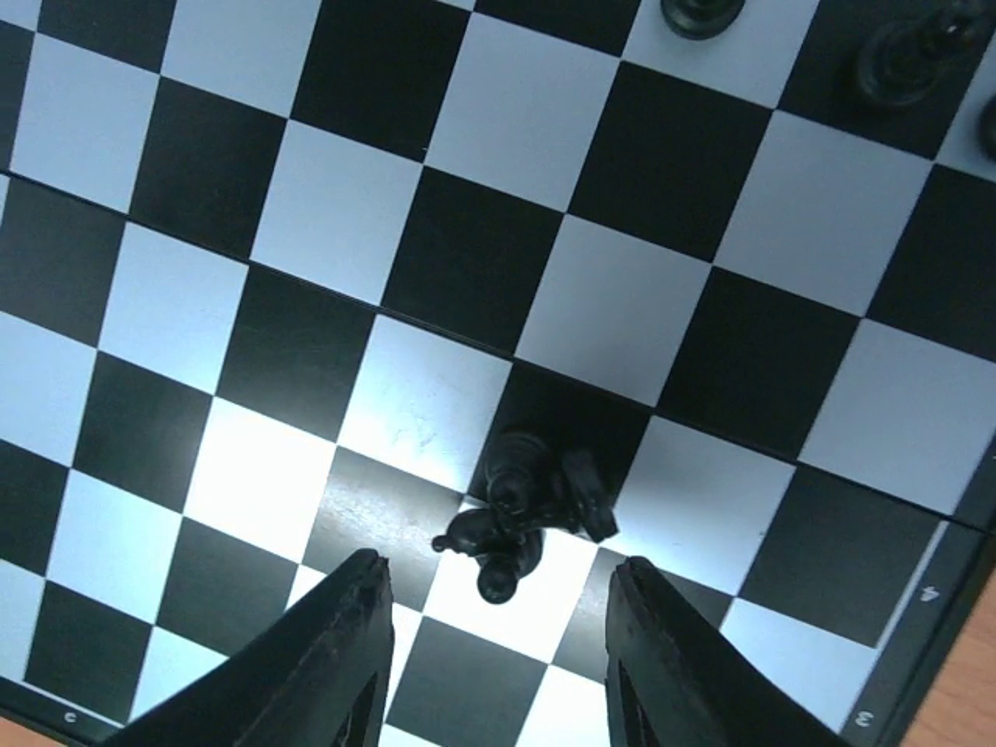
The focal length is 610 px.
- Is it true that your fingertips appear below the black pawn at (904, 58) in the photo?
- Yes.
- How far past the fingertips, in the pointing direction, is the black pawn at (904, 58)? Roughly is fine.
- 5 cm in the pointing direction.
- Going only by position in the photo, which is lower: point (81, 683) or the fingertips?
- In the photo, point (81, 683) appears lower than the fingertips.
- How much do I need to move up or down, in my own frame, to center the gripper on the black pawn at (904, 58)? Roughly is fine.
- You need 7 cm up.
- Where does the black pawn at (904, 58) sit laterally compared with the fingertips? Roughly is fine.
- 7 cm to the right or so.
